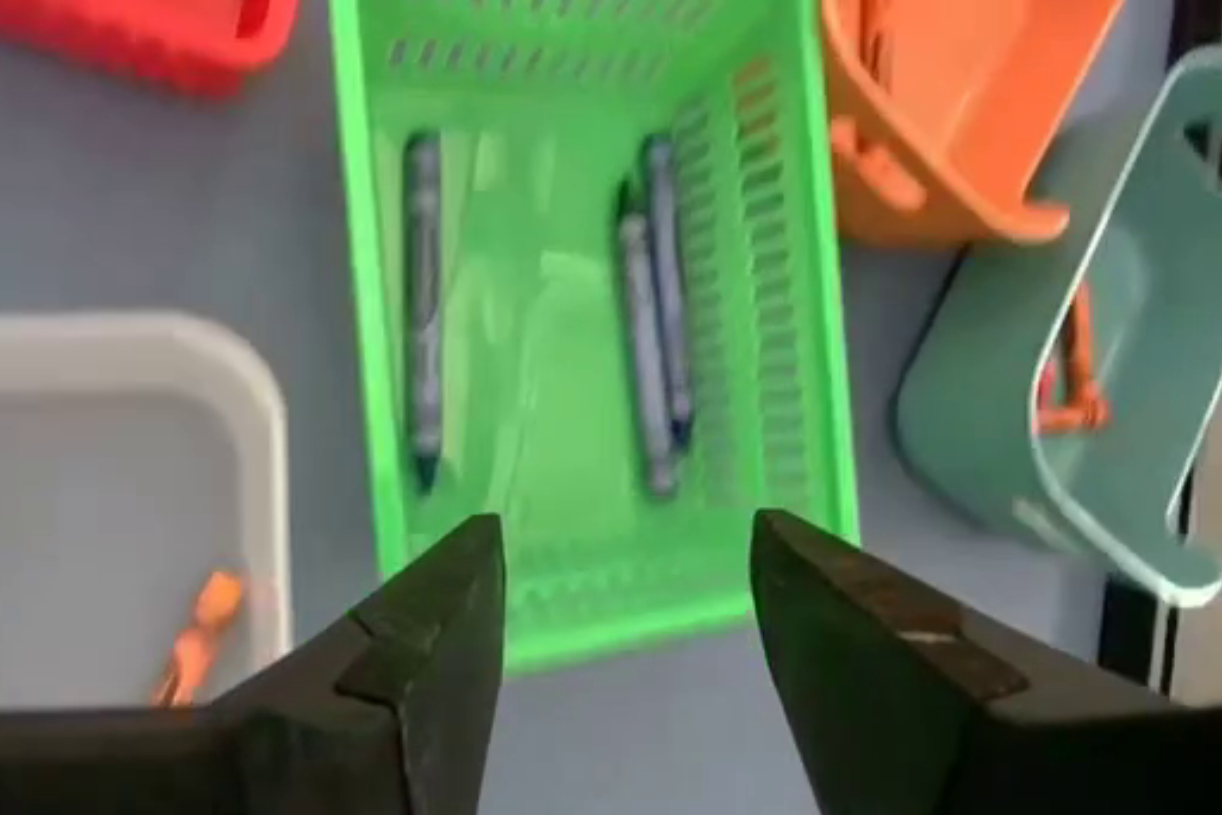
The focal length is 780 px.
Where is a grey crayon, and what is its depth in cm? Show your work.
Position in the image: (425, 372)
Edges: (422, 134), (427, 487)
Apparent span = sqrt((427 - 422)^2 + (487 - 134)^2) = 353 px
True span ≈ 9.0 cm
Depth = focal length * true span / apparent span = 780 * 9.0 / 353 = 19.9 cm
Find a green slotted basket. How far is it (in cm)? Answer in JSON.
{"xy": [541, 79], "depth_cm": 20.6}
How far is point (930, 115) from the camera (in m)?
0.26
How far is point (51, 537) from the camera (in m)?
0.17
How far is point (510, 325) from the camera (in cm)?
21.1
